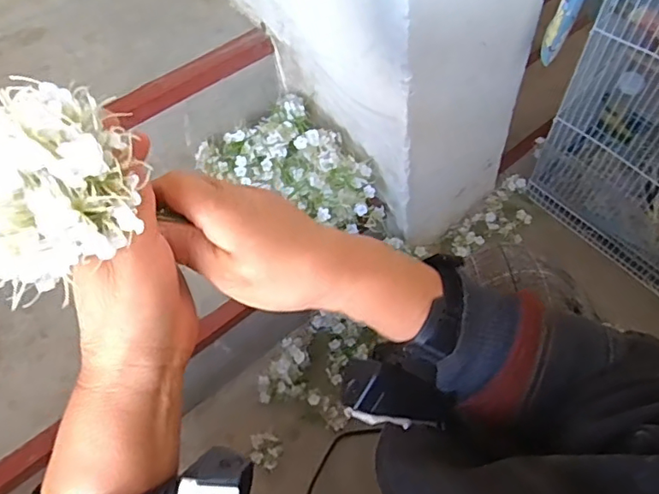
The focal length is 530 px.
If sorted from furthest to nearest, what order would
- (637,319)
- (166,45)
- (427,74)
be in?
(637,319)
(166,45)
(427,74)

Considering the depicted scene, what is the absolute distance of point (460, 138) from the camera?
2.424 feet

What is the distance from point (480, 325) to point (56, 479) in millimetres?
231

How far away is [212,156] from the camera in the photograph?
846mm

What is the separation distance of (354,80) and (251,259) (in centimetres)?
40.9

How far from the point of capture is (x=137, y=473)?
29.3 centimetres

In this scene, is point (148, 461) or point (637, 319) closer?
point (148, 461)

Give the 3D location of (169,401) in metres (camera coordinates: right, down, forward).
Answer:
(-0.082, 0.080, 0.307)

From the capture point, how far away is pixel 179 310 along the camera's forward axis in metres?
0.31

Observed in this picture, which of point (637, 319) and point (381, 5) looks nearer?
point (381, 5)

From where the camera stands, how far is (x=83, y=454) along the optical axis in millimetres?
286

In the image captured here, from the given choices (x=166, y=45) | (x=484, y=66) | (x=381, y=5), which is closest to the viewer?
(x=381, y=5)

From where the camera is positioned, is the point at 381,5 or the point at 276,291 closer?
the point at 276,291

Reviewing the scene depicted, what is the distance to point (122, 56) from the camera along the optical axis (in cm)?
78.4

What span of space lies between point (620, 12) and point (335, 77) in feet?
1.23

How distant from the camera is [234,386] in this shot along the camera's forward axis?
90.5 centimetres

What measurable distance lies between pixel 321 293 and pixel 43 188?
0.465ft

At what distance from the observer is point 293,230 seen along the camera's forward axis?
306 millimetres

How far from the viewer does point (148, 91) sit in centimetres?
75.3

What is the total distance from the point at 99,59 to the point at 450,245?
0.62 m

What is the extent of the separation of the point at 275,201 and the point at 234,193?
2.4 centimetres

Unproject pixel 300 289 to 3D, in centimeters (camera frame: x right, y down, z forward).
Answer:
(-1.4, 2.2, 30.1)

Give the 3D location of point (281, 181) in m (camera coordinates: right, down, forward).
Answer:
(-0.070, -0.104, 0.824)
